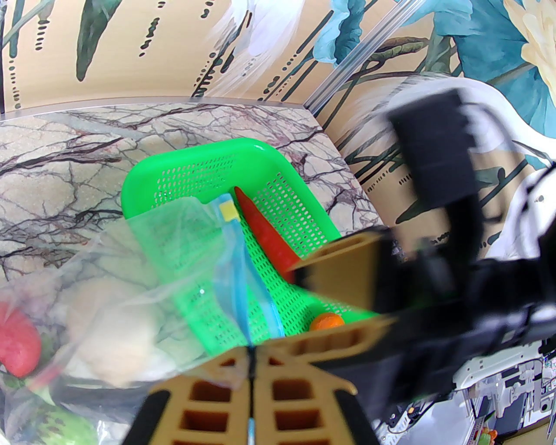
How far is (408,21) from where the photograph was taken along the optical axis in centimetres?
56.0

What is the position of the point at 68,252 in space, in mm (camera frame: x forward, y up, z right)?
(296, -46, -223)

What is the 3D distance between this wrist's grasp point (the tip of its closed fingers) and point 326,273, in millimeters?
103

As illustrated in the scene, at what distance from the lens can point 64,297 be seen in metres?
0.268

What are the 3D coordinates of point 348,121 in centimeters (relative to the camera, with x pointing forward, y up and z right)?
(79.6, 27.6, 28.2)

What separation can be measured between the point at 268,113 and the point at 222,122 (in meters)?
0.159

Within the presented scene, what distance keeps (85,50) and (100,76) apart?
6.9cm

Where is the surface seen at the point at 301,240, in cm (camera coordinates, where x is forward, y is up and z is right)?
(44.7, -4.0, 7.5)

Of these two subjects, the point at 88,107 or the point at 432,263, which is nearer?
the point at 432,263

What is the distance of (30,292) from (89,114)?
0.993ft

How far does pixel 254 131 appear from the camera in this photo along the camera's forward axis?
61.1 centimetres

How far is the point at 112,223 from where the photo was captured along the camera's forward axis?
0.348 m

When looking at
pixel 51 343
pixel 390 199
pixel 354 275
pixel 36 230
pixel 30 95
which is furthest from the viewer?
pixel 390 199

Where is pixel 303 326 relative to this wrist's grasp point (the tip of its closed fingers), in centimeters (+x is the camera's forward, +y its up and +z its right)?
(32.7, -12.6, 8.3)

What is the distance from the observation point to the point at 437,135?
89mm

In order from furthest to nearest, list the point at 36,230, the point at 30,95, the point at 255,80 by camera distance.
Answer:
the point at 255,80 > the point at 30,95 > the point at 36,230

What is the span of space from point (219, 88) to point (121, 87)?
0.230 m

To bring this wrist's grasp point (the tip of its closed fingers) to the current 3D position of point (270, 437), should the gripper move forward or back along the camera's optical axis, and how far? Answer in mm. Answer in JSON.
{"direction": "back", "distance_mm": 46}

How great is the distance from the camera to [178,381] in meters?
0.066

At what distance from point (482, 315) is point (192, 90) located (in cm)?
61.8

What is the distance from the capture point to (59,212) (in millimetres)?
312

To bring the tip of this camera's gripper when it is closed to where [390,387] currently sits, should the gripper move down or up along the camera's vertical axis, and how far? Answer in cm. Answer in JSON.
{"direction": "down", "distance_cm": 2.4}

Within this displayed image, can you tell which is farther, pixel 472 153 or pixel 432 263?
pixel 432 263

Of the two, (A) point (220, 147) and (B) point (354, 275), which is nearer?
(B) point (354, 275)

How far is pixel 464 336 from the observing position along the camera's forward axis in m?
0.079

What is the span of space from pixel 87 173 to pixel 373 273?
1.234 ft

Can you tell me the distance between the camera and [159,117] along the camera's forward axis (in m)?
0.486
